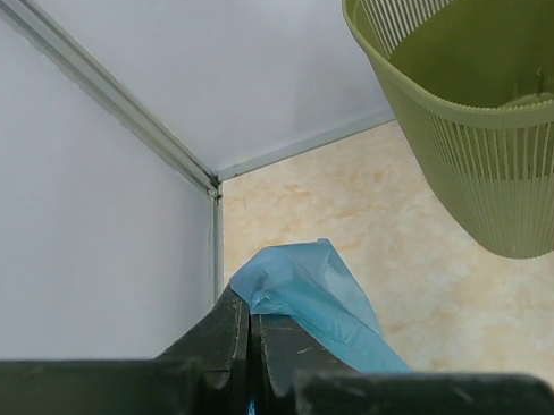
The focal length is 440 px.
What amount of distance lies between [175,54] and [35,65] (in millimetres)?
177

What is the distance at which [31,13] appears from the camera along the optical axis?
20.11 inches

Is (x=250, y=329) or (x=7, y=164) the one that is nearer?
(x=250, y=329)

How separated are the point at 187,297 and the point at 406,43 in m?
0.462

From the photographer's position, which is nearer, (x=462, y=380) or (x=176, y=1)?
(x=462, y=380)

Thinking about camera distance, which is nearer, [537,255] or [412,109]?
[412,109]

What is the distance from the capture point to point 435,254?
1.852ft

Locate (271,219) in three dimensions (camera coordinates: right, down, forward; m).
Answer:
(-0.009, 0.019, 0.700)

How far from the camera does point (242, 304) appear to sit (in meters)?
0.113

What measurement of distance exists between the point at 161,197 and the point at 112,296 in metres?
0.203

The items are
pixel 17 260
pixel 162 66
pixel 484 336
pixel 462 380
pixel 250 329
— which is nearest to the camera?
pixel 462 380

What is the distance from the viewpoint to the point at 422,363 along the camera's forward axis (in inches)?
20.09

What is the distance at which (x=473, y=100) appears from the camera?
0.588 m

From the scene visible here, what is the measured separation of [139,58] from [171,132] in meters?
0.147

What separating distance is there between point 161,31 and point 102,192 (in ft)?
0.728

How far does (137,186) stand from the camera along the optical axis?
2.108 feet

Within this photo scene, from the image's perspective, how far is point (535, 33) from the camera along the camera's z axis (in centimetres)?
52.6

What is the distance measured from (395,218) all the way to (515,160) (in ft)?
0.926

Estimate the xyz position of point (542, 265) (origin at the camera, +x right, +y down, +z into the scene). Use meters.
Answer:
(0.295, 0.066, 0.507)

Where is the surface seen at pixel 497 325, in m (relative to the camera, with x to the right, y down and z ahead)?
(0.243, 0.131, 0.497)

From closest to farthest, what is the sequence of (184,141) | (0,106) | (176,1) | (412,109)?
(412,109)
(0,106)
(176,1)
(184,141)

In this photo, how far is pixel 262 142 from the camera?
0.765m

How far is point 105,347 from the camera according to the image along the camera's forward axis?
49.8 cm
